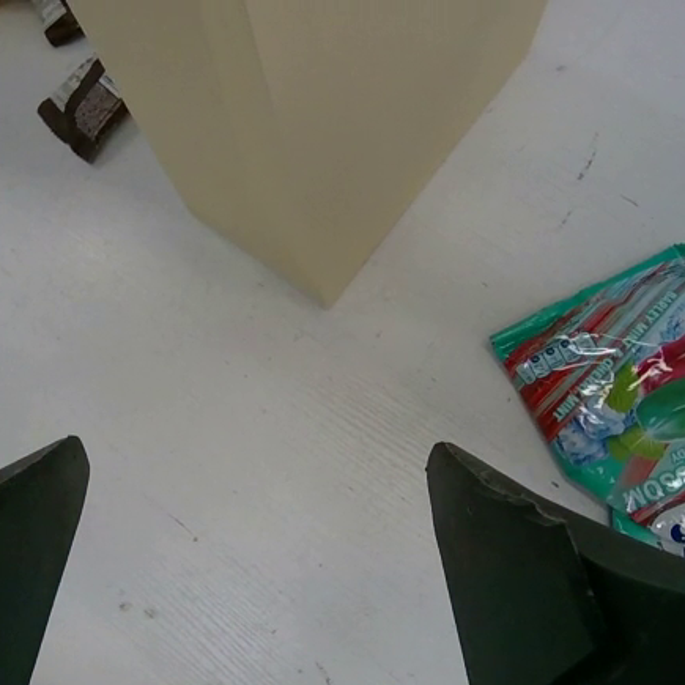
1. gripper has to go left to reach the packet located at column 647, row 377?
no
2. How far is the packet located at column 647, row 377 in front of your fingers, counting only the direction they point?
12 centimetres
